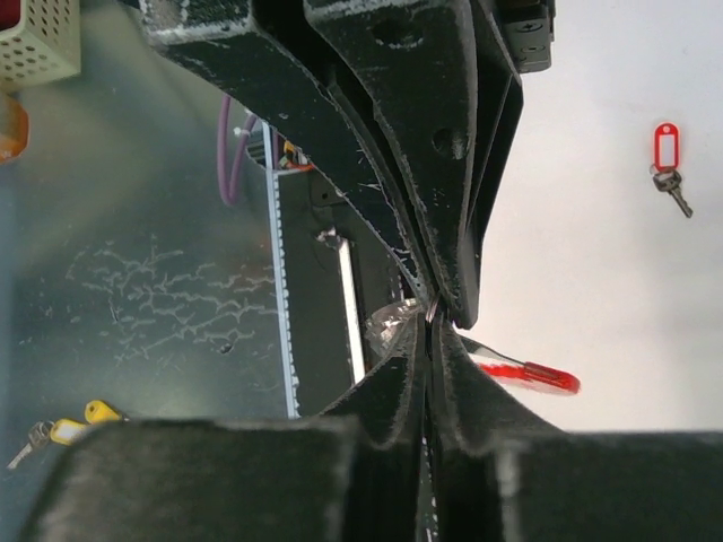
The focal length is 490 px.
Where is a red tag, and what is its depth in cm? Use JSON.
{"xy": [667, 132], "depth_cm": 47.6}
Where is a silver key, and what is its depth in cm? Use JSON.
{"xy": [38, 435], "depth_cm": 49.2}
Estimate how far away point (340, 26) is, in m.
0.070
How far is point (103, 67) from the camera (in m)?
0.584
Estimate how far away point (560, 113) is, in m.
0.507
